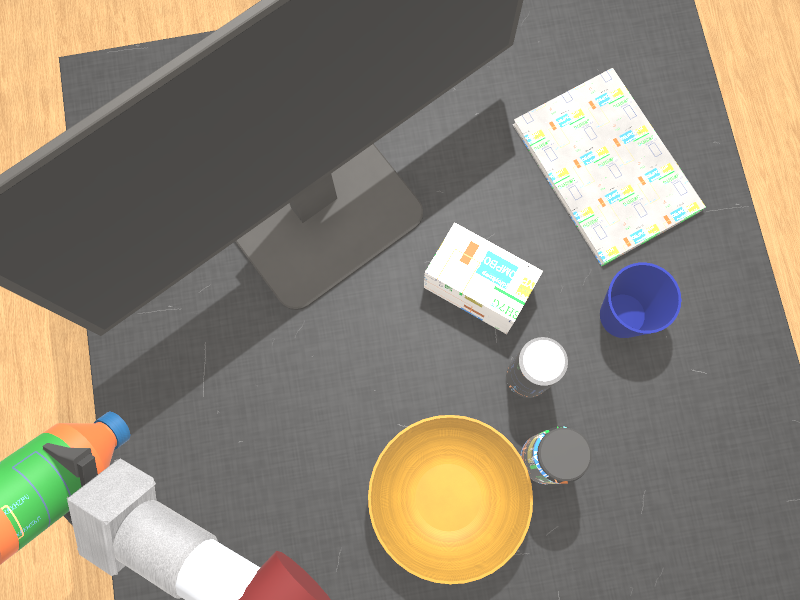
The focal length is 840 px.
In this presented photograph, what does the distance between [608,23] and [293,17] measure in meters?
0.635

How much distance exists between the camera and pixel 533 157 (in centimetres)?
110.5

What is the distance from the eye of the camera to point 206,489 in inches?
40.06

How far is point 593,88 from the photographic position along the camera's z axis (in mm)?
1109

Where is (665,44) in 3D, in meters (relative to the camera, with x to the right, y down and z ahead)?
(0.358, -0.345, 1.139)

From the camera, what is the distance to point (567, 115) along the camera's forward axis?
110.1 cm

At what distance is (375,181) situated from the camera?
1.091 metres

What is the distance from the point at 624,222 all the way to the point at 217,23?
128.3 centimetres

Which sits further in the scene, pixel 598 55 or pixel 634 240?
pixel 598 55

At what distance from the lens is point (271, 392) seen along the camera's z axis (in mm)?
1042

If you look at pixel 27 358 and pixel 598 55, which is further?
pixel 27 358

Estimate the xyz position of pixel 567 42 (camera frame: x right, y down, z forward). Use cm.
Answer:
(22.6, -34.8, 114.1)

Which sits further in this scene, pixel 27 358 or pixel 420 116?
pixel 27 358

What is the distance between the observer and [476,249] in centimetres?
99.7

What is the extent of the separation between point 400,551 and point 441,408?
0.178 metres

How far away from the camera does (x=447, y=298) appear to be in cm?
105.2

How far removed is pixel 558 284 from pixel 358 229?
263mm
